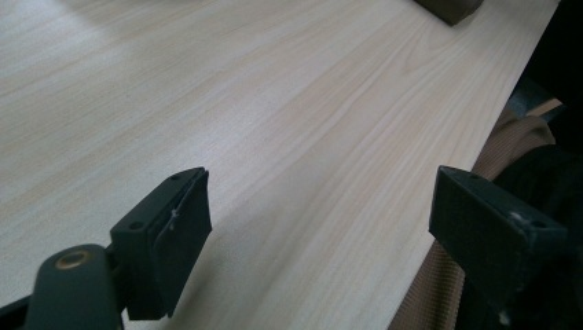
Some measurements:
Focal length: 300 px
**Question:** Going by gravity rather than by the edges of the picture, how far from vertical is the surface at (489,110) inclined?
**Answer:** around 90 degrees

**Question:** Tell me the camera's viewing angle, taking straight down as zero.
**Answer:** around 30 degrees

